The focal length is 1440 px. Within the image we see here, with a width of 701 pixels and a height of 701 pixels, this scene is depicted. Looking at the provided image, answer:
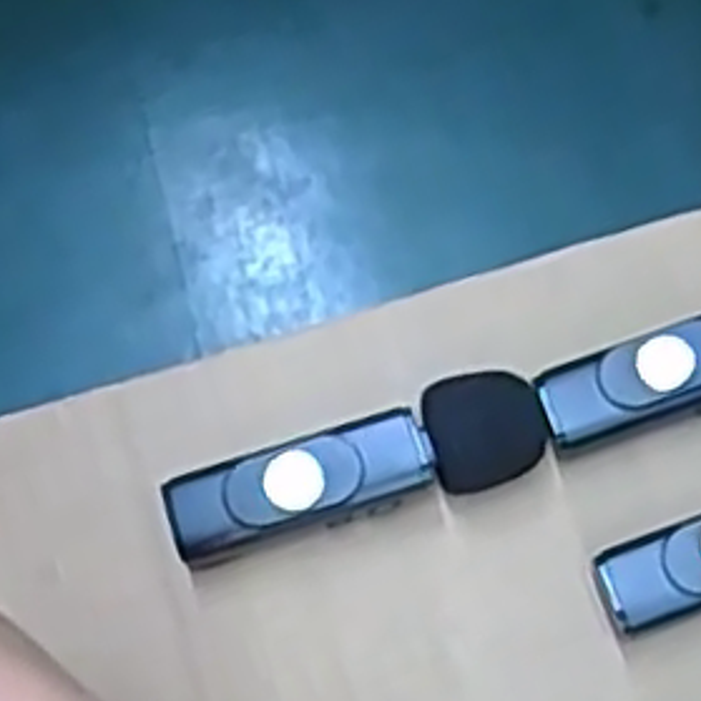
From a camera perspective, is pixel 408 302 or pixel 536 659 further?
pixel 408 302

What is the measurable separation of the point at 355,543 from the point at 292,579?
1.3 centimetres

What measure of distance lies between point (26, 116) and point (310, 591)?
0.370ft

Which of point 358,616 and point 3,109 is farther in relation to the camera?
point 3,109

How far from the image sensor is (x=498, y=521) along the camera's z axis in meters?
0.25

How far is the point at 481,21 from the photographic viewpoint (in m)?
0.29

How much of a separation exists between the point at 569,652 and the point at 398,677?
0.098 feet

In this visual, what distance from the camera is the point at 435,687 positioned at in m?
0.24

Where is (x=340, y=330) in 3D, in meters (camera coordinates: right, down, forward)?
(-0.002, -0.004, 0.268)

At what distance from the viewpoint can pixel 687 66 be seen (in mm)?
285

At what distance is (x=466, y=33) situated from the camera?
0.29 metres

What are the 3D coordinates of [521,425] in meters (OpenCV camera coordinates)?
(0.030, 0.013, 0.249)

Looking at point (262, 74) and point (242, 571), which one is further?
point (262, 74)

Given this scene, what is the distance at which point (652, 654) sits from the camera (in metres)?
0.24

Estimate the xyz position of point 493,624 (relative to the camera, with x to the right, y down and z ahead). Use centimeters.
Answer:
(2.5, 4.7, 24.6)

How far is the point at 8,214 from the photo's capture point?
285mm

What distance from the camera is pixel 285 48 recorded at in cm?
29.5

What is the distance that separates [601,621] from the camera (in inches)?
9.65

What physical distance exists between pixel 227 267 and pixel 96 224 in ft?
0.09

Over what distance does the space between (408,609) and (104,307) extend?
0.08 metres

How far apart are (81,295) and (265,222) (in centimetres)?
3.7
